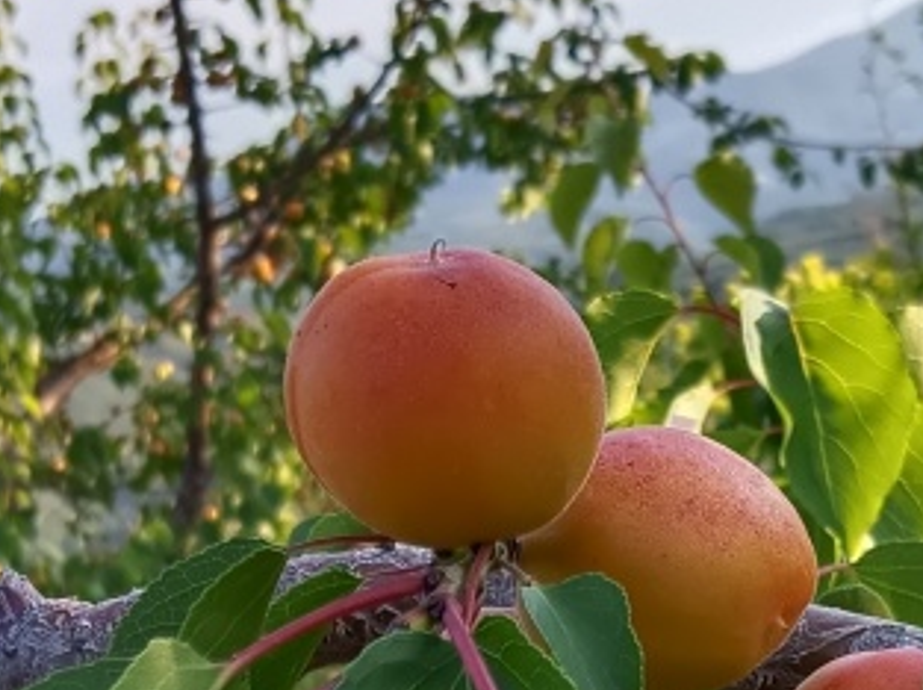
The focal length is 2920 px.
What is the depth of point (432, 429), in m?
0.368
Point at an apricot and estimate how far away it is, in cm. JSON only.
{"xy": [443, 393], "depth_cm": 36.7}
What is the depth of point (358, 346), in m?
0.374
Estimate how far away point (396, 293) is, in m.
0.379
